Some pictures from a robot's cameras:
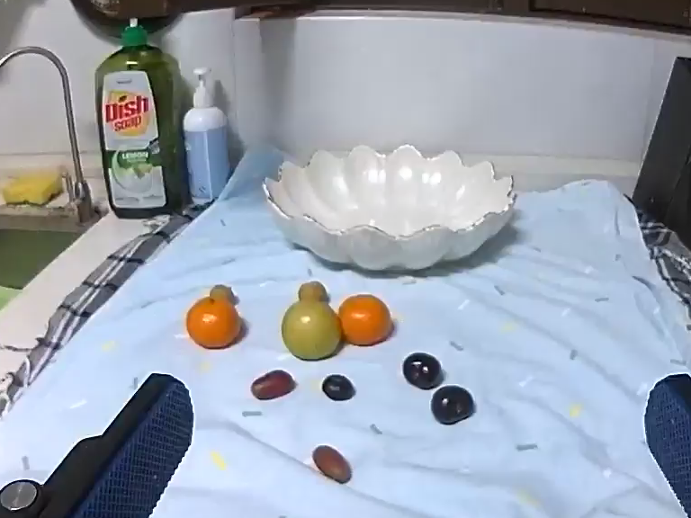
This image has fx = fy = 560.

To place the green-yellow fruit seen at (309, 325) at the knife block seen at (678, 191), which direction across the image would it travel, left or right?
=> right
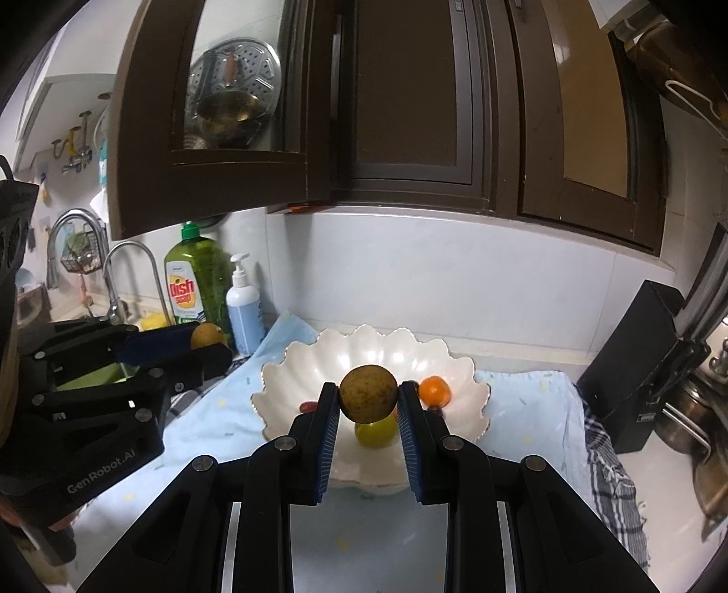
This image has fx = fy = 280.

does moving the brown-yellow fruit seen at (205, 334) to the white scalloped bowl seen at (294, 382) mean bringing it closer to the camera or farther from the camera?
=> farther
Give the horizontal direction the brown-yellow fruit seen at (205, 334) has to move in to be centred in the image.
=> right
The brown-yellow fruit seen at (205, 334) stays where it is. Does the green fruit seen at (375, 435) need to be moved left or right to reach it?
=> left
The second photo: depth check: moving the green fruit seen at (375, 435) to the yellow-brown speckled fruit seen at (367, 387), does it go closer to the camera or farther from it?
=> closer
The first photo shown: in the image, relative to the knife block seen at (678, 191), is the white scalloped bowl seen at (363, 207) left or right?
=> left
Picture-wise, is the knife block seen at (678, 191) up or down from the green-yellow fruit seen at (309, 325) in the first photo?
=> up
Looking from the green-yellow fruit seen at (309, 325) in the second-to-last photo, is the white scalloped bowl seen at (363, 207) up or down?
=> up
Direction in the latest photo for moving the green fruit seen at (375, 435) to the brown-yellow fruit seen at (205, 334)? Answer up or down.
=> up
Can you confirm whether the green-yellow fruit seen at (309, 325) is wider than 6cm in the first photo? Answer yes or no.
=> no
